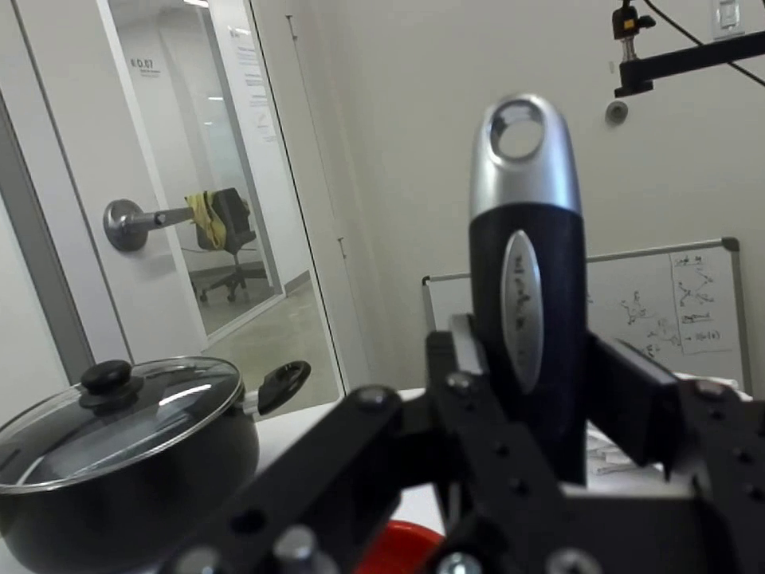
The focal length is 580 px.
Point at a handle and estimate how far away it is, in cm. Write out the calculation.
Location: (528, 273)
Endpoints: (472, 291), (585, 286)
Apparent size = √((585 − 472)² + (291 − 286)²) = 113 px
True size ≈ 2.8 cm
Depth = focal length × true size ÷ apparent size = 580 × 2.8 ÷ 113 = 14.4 cm
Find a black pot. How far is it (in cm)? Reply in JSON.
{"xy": [107, 471], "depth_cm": 48.2}
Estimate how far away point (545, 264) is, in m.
0.14
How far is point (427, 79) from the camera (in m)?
1.80
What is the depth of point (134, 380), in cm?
60.6
